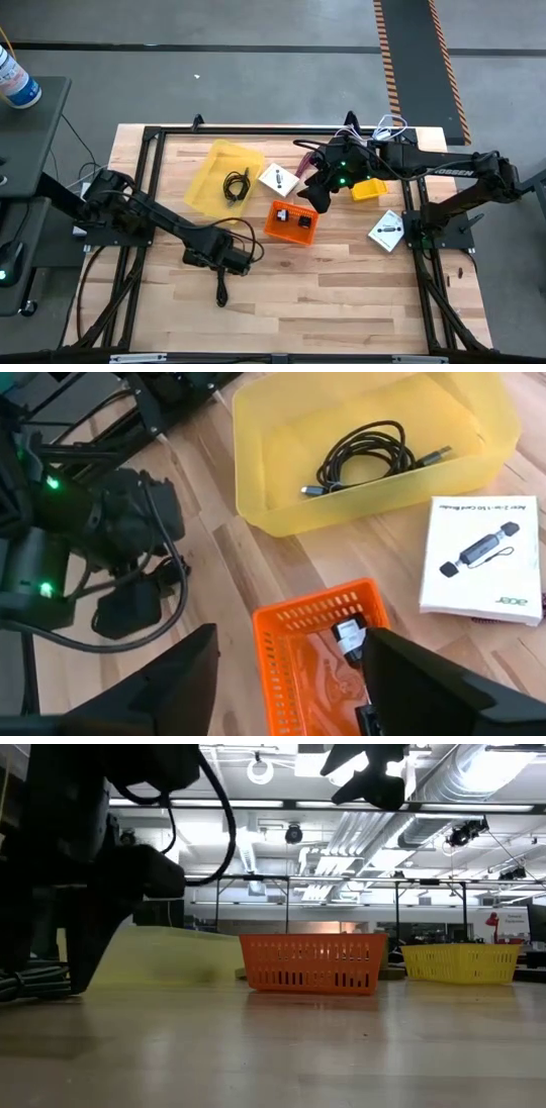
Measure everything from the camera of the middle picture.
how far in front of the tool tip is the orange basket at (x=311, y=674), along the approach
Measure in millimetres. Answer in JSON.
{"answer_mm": 191}
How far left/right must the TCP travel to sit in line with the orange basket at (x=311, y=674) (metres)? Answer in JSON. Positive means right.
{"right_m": 0.037}
